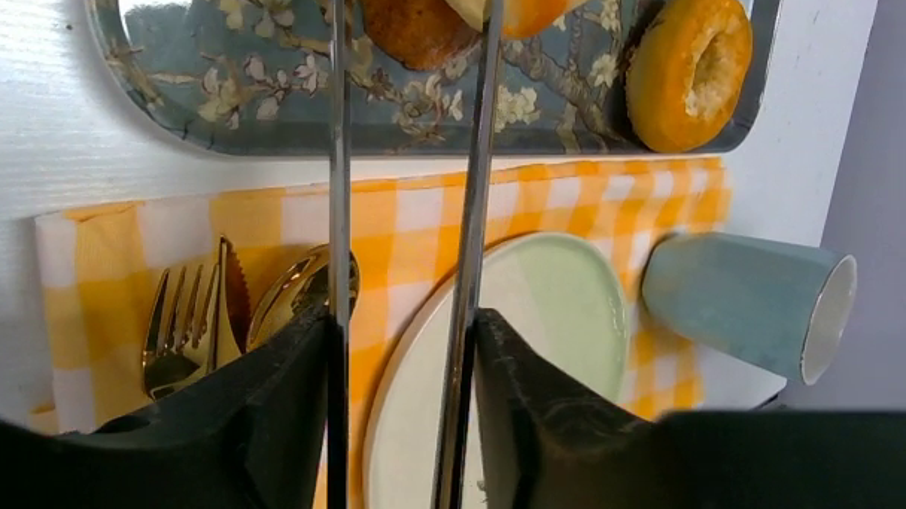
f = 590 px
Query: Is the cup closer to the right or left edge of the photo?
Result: right
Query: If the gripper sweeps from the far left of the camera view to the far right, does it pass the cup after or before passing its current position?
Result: after
